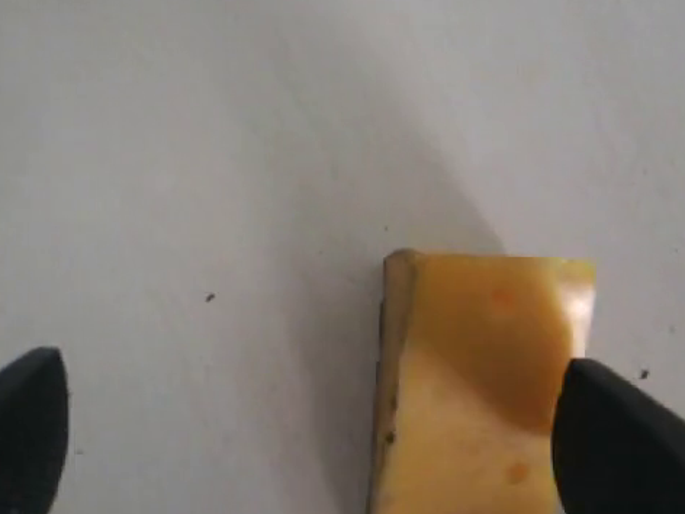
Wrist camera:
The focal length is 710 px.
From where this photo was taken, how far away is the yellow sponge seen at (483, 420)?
approx. 0.128 m
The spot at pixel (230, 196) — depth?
approx. 0.175 m
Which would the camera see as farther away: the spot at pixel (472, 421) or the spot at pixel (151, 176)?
the spot at pixel (151, 176)
